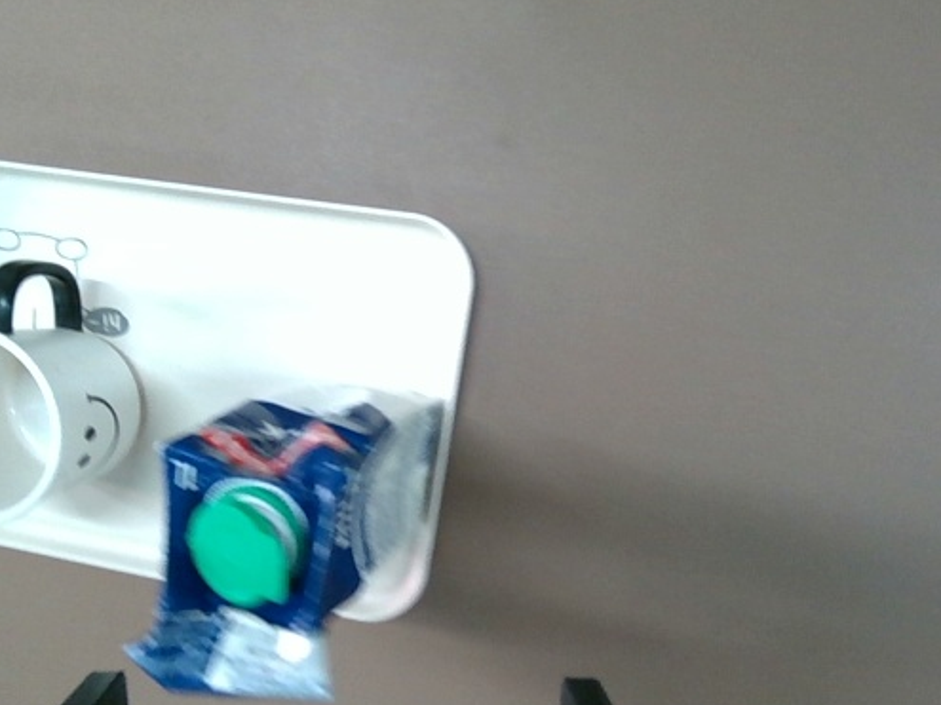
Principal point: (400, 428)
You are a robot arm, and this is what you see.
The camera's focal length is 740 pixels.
Along the camera's axes (x right, y down, z forward), how many inches is the cup from the gripper's fingertips in x, in y, and in z? Make each value positive if it lies on that axis's positive side of the fingertips. -> (-8.5, -2.6, 9.8)
